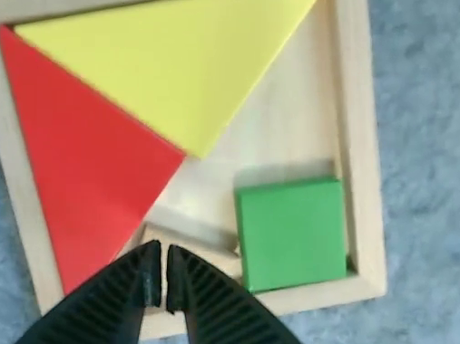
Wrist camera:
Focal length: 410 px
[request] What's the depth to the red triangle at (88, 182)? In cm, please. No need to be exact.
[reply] 13 cm or so.
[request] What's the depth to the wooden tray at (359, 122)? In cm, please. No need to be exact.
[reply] 13 cm or so.
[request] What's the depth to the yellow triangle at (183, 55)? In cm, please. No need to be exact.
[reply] 13 cm or so.
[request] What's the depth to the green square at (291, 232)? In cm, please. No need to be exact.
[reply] 14 cm or so.
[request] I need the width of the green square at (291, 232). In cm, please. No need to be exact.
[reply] I'd put it at 4 cm.
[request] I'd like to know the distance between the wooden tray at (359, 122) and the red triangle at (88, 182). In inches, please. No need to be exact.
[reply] I'd say 4 in.
